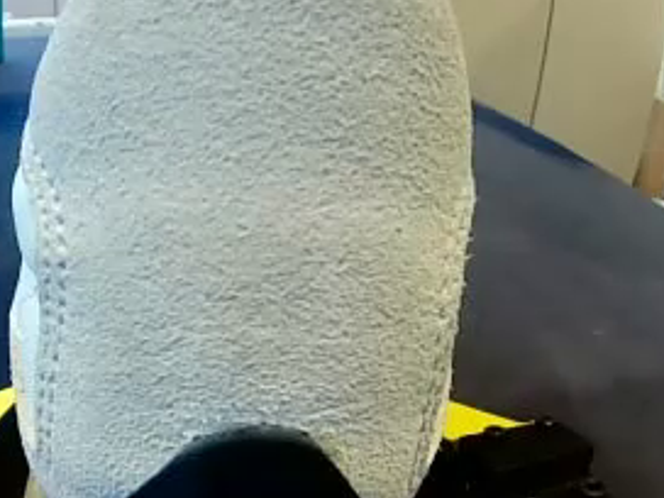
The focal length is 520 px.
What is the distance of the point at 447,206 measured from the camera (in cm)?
7.1

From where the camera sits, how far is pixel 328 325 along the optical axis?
6.5 cm

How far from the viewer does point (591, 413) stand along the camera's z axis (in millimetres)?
161

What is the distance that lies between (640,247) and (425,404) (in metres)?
0.297

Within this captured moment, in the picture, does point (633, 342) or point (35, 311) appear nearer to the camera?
point (35, 311)

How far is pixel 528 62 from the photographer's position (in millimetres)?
2283

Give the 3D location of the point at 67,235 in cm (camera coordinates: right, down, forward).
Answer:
(-3.3, -0.1, 6.0)

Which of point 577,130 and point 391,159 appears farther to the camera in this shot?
point 577,130

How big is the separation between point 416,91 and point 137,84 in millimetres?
36

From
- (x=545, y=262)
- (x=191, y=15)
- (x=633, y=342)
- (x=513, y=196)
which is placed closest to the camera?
(x=191, y=15)

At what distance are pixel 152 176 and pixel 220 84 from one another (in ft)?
0.046

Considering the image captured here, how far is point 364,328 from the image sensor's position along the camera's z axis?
0.067 meters

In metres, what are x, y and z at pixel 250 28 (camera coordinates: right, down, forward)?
(-0.009, -0.027, 0.059)

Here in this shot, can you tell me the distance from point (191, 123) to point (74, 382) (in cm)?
3.8

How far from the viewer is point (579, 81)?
93.20 inches

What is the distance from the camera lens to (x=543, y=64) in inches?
90.44

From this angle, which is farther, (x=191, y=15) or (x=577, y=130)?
(x=577, y=130)

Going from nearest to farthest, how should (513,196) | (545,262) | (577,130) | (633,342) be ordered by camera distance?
1. (633,342)
2. (545,262)
3. (513,196)
4. (577,130)

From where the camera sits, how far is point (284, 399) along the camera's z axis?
65 millimetres

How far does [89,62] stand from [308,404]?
5.3 centimetres

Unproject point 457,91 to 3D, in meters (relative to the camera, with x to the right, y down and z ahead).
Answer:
(0.018, -0.021, 0.069)

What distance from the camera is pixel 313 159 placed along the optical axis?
0.206 feet

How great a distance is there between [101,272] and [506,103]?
259.0 centimetres
